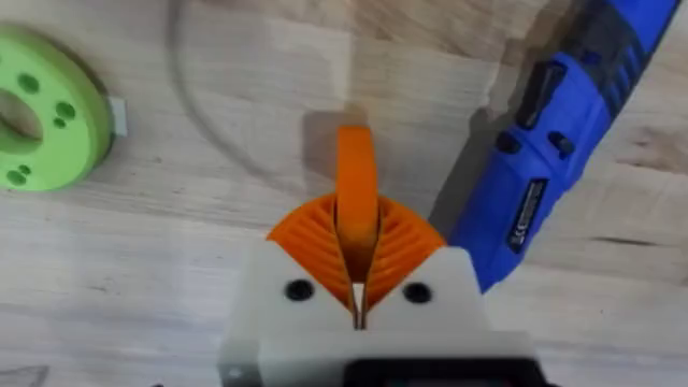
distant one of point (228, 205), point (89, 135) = point (228, 205)
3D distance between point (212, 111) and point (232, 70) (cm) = 2.8
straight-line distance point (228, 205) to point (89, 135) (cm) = 8.7
